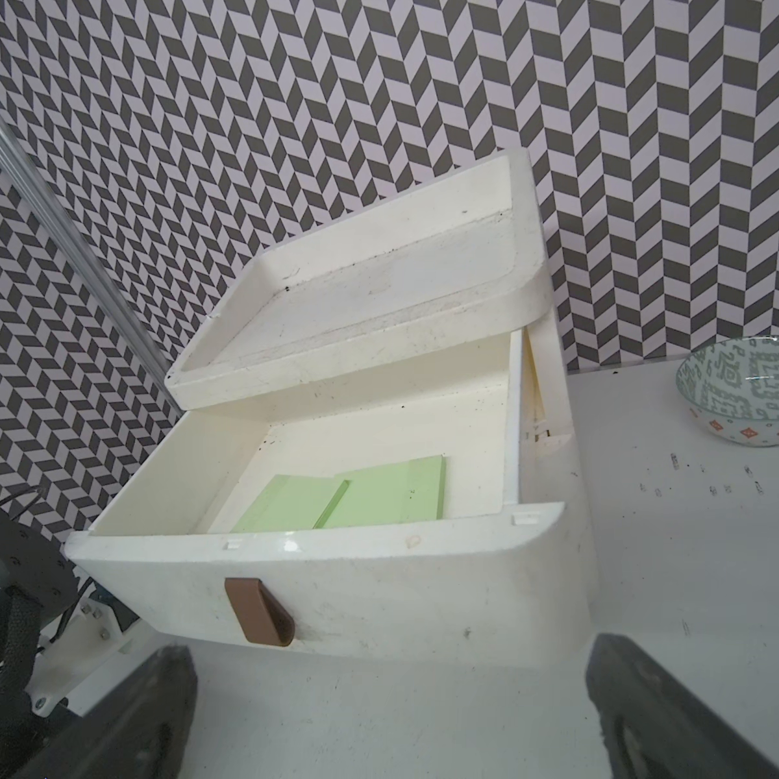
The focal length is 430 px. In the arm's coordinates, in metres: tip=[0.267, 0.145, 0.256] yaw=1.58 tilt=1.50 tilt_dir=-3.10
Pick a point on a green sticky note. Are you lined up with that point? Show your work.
Green sticky note: pixel (294, 504)
Going straight down, the gripper lands: below the image
Error right in the image ≈ -0.085 m
Error up in the image ≈ 0.163 m
Image right, in the arm's axes = (cos(yaw), sin(yaw)) = (cos(1.58), sin(1.58)) = (-0.009, 1.000)
Image up, in the arm's axes = (-sin(yaw), cos(yaw)) = (-1.000, -0.009)
Move = error right × image right + error up × image up = -0.085 × (-0.009, 1.000) + 0.163 × (-1.000, -0.009) = (-0.162, -0.086) m
Goal = tip + move = (0.267, 0.145) + (-0.162, -0.086) = (0.105, 0.059) m
Distance to move = √((-0.162)² + (-0.086)²) = 0.183 m
Lined up (within 0.02 m)? 0.183 ≥ 0.02, so no
